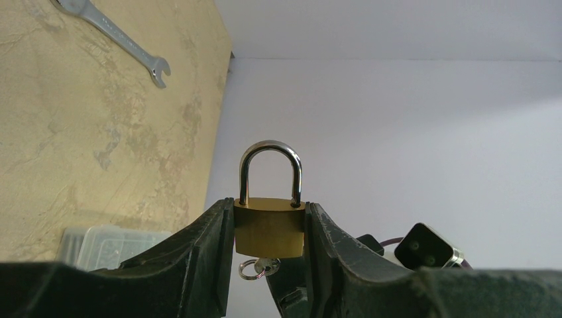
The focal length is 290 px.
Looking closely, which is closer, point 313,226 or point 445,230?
point 313,226

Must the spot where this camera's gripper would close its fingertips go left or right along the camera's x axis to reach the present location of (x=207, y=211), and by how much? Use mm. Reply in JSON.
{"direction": "left", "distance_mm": 25}

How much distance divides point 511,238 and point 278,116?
64.1 cm

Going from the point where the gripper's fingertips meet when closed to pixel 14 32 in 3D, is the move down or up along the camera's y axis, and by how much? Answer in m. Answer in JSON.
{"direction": "up", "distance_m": 0.140}

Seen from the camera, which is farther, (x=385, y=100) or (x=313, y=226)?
(x=385, y=100)

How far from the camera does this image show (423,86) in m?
0.790

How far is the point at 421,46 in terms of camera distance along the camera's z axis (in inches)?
30.42

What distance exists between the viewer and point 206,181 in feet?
2.318

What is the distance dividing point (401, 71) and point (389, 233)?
45.7 centimetres

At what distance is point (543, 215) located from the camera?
656 mm

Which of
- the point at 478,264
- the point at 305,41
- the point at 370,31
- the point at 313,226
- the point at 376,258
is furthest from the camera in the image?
the point at 305,41

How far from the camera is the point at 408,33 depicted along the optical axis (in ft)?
2.398

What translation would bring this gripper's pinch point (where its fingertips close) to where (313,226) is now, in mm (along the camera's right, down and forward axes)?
(19, 1, -38)

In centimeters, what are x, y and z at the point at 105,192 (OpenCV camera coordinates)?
(-23.8, 4.1, 37.3)

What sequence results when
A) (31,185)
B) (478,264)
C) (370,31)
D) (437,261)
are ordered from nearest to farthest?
1. (437,261)
2. (31,185)
3. (478,264)
4. (370,31)

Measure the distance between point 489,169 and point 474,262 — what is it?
231mm

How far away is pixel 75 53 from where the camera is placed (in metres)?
0.315

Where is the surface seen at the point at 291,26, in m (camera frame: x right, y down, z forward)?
(0.017, -0.352, 0.737)

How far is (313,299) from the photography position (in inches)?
4.17

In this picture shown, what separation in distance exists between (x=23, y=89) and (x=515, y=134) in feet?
3.127

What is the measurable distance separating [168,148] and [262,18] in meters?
0.425

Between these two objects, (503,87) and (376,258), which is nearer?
(376,258)

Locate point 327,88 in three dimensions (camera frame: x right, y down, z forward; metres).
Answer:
(0.121, -0.209, 0.816)

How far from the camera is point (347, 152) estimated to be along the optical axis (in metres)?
0.750

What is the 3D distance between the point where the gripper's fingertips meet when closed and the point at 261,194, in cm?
59.5

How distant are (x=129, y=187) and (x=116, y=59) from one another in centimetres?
17.9

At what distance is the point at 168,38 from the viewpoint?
0.496 metres
